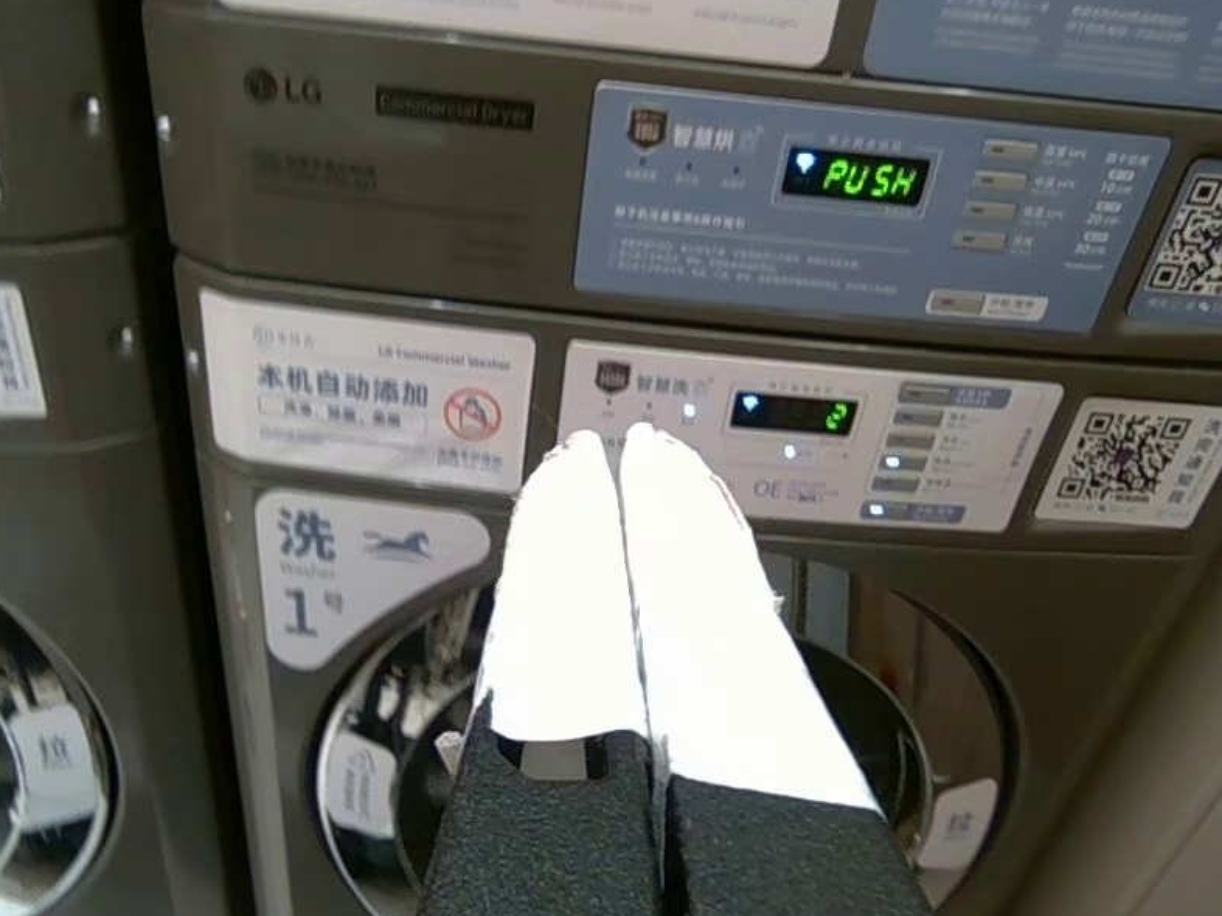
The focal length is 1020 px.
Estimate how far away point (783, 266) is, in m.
0.52
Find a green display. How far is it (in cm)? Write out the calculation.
Pixel: (848, 177)
Opposite edges: (786, 169), (925, 184)
Size in the image = √((925 − 786)² + (184 − 169)²) = 140 px
Actual size ≈ 6.9 cm
Distance = focal length × actual size / size in the image = 1020 × 6.9 / 140 = 50.3 cm
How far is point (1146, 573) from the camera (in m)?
0.66
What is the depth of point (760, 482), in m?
0.60
